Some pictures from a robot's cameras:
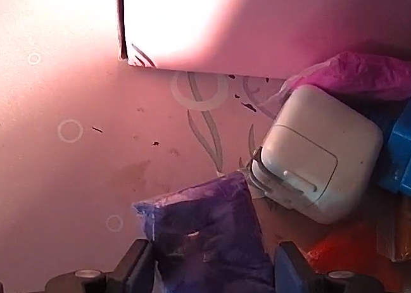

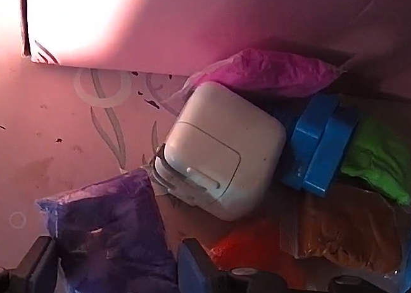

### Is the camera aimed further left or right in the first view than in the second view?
left

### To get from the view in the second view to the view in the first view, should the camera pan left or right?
left

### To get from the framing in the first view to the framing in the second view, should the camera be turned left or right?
right

